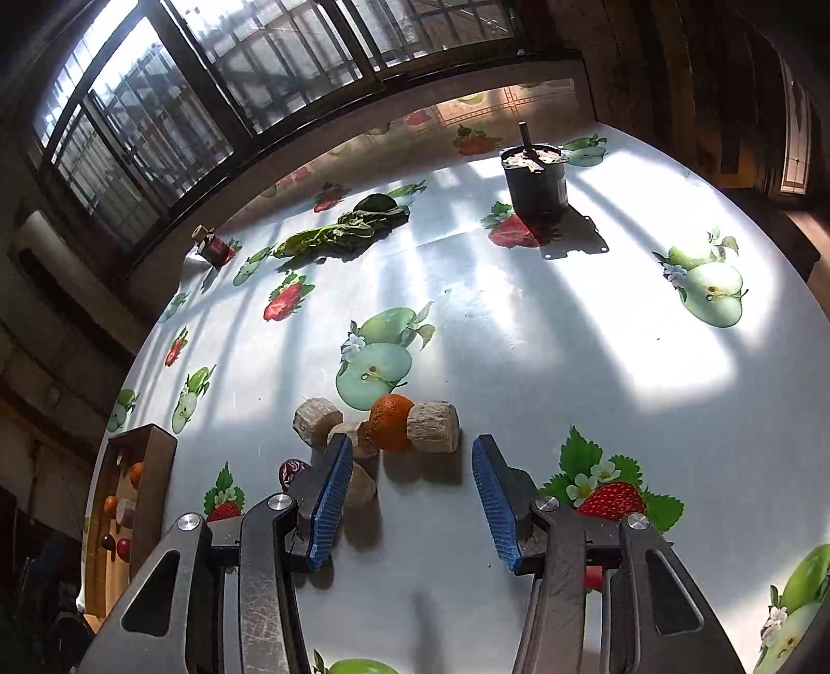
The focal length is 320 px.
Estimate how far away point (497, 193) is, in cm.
31.5
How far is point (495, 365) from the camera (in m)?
0.196
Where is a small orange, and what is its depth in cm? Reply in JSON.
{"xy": [387, 417], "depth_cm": 17.1}
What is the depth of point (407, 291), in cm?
27.0
